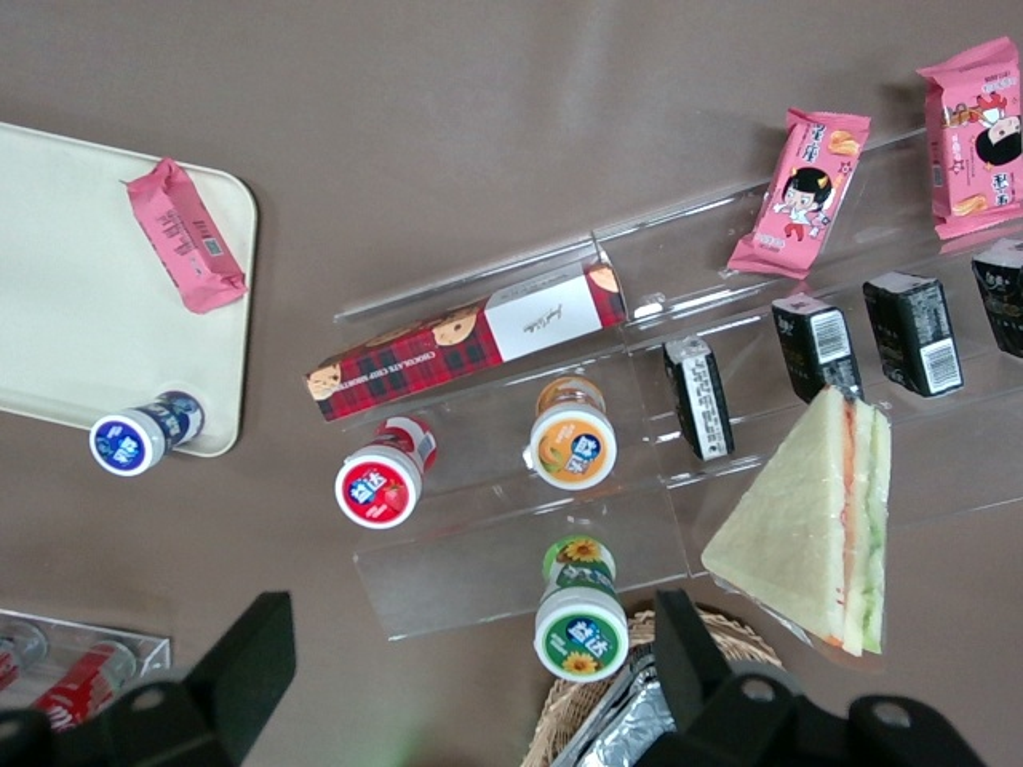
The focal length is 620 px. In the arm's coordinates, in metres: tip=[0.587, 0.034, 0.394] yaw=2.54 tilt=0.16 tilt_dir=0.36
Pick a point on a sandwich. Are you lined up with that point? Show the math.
Sandwich: at (801, 544)
Spot straight below the gripper: (552, 326)
Error right in the image ≈ 0.149 m
Error up in the image ≈ -0.088 m
Image right, in the arm's axes = (cos(yaw), sin(yaw)) = (cos(2.54), sin(2.54)) = (-0.824, 0.566)
Image up, in the arm's axes = (-sin(yaw), cos(yaw)) = (-0.566, -0.824)
Move = error right · image right + error up · image up = 0.149 · (-0.824, 0.566) + (-0.088) · (-0.566, -0.824) = (-0.073, 0.157) m
Goal = tip + move = (0.587, 0.034) + (-0.073, 0.157) = (0.514, 0.191) m
Distance to move = √((-0.073)² + 0.157²) = 0.173 m
Lined up (within 0.02 m)? 0.173 ≥ 0.02, so no
